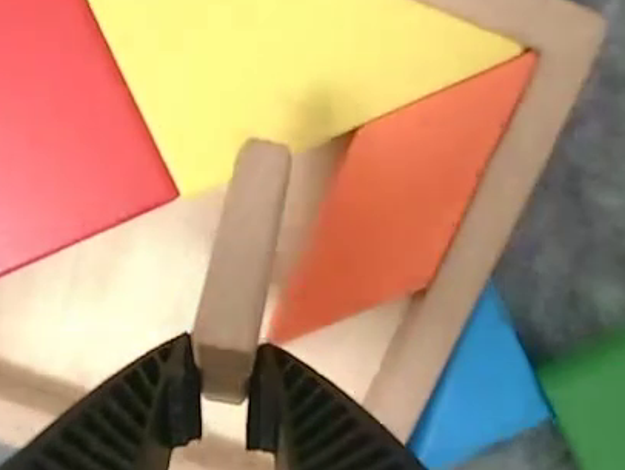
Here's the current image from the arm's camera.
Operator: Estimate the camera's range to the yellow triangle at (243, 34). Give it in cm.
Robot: approximately 12.9 centimetres
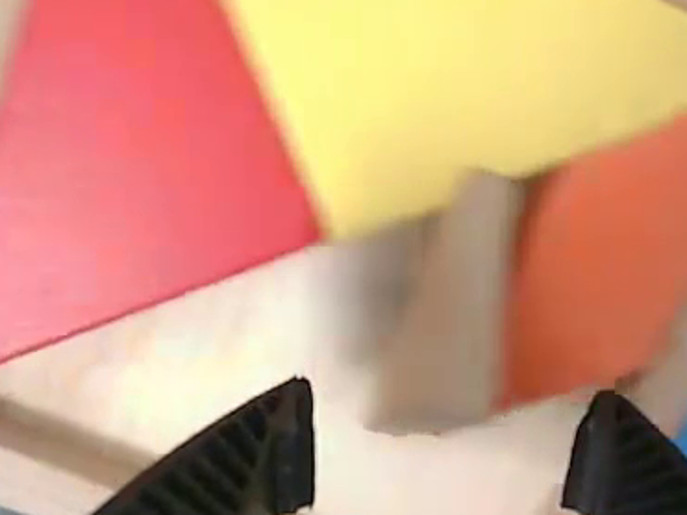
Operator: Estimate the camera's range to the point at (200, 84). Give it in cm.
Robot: approximately 12.2 centimetres
